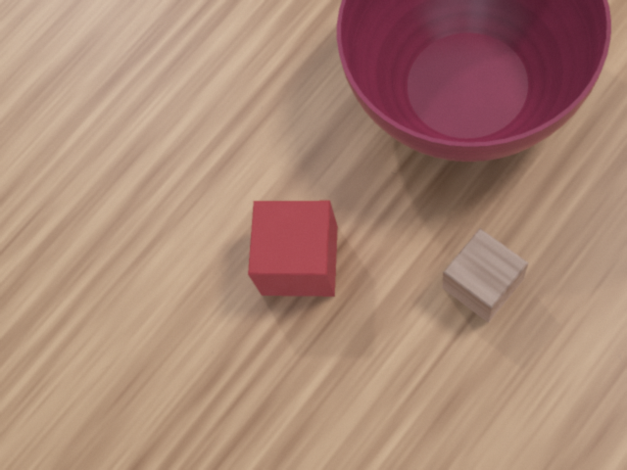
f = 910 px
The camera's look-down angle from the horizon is 69 deg.
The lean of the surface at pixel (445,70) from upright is 90 deg.
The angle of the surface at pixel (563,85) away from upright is 36 deg.
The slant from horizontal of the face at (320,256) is 1 deg.
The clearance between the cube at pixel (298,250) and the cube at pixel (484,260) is 5.5 cm.
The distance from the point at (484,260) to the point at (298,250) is 8.9 cm.
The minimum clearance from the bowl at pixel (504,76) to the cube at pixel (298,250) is 4.3 cm.
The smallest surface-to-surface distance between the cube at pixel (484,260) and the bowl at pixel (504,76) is 3.3 cm.
